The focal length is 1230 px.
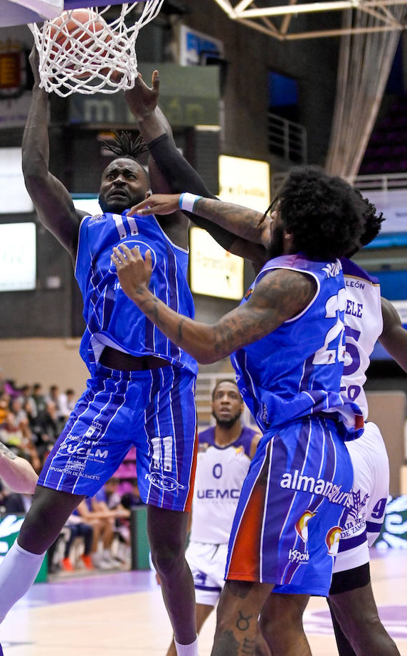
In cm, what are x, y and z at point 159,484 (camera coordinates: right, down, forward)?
(-17, 60, 468)

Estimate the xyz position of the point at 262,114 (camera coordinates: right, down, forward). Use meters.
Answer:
(1.37, -4.99, 28.76)

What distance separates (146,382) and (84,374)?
62.0ft

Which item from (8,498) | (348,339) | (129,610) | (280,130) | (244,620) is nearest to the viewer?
(244,620)

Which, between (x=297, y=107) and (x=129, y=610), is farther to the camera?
(x=297, y=107)

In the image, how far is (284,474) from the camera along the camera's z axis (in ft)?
13.0

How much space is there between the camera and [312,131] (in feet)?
103

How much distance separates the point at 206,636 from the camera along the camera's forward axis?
10.8 metres

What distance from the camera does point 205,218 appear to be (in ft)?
15.0

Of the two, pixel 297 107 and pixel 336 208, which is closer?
pixel 336 208

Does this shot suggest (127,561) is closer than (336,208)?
No

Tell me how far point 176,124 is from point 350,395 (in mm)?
19965

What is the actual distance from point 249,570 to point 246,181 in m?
22.7

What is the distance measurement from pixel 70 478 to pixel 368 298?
1.32m

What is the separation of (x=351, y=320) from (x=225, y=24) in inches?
942

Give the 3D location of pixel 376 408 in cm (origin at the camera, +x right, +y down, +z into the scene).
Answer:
(353, 165, 2507)

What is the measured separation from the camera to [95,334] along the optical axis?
16.0 feet

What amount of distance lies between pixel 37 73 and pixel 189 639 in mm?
2425

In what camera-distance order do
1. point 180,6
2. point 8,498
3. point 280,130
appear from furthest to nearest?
1. point 280,130
2. point 180,6
3. point 8,498

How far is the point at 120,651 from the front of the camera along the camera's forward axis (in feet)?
33.3

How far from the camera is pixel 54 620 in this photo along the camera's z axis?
12.1m

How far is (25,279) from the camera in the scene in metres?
23.9

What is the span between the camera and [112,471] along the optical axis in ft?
15.5
